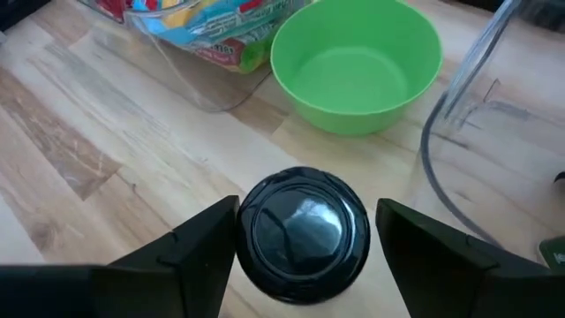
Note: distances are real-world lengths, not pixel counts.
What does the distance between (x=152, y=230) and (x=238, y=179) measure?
0.074 m

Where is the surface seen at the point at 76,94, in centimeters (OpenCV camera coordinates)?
(-20.9, -6.6, 28.8)

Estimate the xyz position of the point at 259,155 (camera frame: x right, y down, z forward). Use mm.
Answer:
(-18, -3, 228)

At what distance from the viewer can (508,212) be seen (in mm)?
185

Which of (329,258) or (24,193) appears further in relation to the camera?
(24,193)

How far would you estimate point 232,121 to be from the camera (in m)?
0.247

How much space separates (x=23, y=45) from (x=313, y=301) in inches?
17.46

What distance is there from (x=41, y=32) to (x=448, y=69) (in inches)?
17.90

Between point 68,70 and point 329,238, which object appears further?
point 68,70

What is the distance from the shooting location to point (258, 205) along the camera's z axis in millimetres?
96

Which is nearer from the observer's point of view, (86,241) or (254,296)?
(254,296)

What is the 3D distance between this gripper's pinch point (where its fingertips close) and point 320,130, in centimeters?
13.1

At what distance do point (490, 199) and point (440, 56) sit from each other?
10.1cm

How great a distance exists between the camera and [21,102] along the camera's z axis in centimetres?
29.4

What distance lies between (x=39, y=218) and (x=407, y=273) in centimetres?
27.5

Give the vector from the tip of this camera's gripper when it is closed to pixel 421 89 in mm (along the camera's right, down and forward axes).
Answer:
(83, -66, 83)

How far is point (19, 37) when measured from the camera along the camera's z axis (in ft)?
1.138

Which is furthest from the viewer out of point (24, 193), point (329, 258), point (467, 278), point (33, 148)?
point (33, 148)

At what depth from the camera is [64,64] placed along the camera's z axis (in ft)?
1.027

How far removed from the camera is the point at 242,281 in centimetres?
18.7

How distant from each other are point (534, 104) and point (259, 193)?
239 mm

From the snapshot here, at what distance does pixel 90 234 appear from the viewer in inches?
8.52

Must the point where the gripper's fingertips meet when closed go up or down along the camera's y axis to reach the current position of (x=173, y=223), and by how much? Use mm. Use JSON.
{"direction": "down", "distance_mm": 29}

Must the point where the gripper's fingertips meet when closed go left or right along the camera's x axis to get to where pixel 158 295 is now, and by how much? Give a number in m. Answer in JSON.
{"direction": "left", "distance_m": 0.032}

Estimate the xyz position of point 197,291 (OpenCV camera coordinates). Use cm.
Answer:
(-2.0, 3.1, 6.7)

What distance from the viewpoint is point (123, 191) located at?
230 millimetres

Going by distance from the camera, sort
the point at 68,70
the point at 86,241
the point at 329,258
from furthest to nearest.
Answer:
the point at 68,70 > the point at 86,241 > the point at 329,258
